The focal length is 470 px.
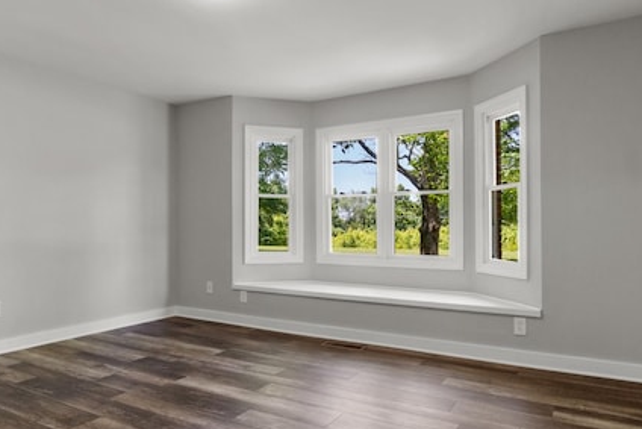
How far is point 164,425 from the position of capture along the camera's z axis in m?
2.47

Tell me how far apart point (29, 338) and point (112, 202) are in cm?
146

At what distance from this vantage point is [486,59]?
4.02 metres

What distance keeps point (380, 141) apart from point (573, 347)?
2.63m

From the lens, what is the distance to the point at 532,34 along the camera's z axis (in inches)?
136

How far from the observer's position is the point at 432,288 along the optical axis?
4.56m

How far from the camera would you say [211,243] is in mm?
5184

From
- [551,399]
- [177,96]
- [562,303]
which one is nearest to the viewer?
[551,399]

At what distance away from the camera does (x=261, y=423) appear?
250 cm

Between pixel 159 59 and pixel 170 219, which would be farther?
pixel 170 219

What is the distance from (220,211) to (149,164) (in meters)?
0.94

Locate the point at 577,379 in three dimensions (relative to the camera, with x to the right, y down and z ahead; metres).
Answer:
(1.75, 1.13, 3.17)

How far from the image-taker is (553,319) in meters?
3.39

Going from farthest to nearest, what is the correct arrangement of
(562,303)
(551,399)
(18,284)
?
1. (18,284)
2. (562,303)
3. (551,399)

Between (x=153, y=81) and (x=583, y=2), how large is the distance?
366cm

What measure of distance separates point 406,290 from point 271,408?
2.23 m

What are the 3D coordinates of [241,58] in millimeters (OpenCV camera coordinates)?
(-670, -1308, 3982)

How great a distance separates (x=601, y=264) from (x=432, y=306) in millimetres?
1280

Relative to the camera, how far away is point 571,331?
332 centimetres

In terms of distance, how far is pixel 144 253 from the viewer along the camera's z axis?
5.08m

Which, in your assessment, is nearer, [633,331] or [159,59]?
[633,331]

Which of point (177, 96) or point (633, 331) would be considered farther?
point (177, 96)

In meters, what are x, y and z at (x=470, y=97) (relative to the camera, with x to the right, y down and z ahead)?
(1.39, -1.08, 4.41)
